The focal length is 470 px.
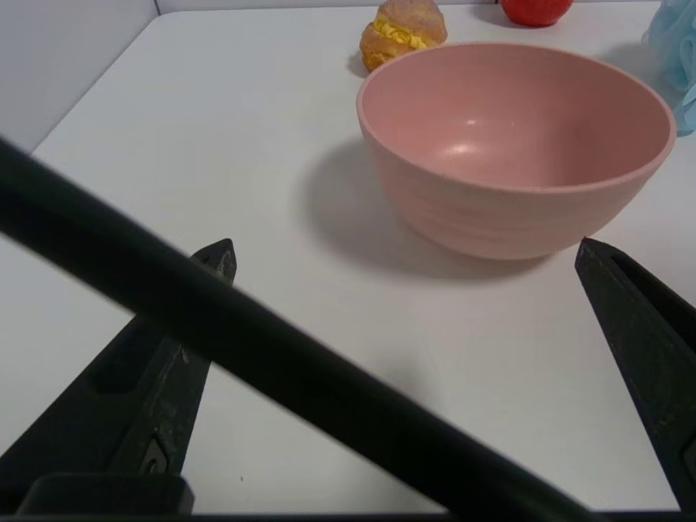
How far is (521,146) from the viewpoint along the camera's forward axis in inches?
11.51

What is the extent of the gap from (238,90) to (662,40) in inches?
13.78

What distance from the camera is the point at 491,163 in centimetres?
29.6

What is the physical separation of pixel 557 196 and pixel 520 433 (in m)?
0.096

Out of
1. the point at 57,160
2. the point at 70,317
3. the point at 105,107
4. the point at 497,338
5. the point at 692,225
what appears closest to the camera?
the point at 497,338

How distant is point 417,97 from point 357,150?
2.70 inches

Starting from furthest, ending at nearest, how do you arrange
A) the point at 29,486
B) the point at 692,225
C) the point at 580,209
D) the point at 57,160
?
the point at 57,160 > the point at 692,225 > the point at 580,209 > the point at 29,486

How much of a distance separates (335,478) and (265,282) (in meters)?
0.110

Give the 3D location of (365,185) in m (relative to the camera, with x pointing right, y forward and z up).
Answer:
(0.012, 0.306, 0.049)

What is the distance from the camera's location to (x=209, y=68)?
448mm

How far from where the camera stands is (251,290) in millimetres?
248

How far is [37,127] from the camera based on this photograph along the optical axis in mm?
366

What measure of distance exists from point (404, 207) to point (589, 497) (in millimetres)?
143

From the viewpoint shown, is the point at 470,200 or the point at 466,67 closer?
the point at 470,200

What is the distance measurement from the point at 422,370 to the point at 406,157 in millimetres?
94

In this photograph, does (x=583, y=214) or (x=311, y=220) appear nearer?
(x=583, y=214)

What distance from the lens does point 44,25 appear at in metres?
0.375

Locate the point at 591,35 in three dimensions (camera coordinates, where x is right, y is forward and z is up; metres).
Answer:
(0.248, 0.463, 0.229)

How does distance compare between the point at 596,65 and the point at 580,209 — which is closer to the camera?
the point at 580,209

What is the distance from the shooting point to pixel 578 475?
0.565ft

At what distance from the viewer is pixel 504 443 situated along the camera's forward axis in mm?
183

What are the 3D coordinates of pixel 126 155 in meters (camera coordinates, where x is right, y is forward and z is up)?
(-0.162, 0.348, 0.077)

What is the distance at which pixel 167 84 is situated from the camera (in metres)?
0.430
